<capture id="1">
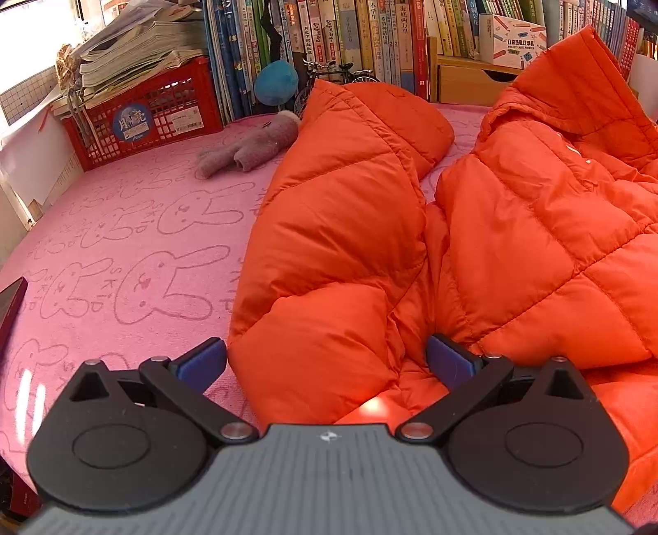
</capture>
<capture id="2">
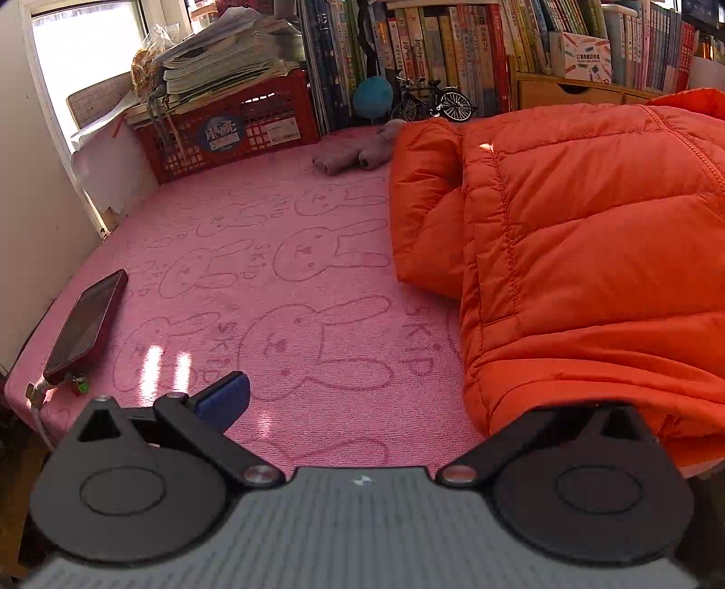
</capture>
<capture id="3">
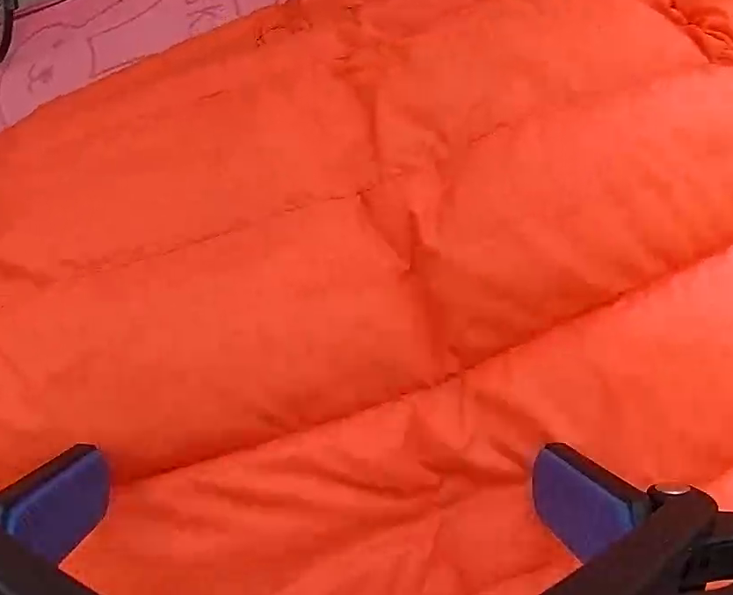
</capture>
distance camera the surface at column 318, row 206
0.15 metres or so.

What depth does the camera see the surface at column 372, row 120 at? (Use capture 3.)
0.16 metres.

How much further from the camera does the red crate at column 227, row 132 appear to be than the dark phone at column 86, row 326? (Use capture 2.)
The red crate at column 227, row 132 is 0.30 metres farther back.

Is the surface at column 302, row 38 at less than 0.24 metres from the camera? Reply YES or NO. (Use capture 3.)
YES

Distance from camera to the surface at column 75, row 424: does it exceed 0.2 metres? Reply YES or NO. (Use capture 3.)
NO

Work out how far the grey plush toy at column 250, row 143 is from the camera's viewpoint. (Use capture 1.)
0.32 metres, roughly.

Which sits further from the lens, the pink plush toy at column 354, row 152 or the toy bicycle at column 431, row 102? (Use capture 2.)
The toy bicycle, by depth.

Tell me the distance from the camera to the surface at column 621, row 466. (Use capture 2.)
The depth is 0.05 metres.

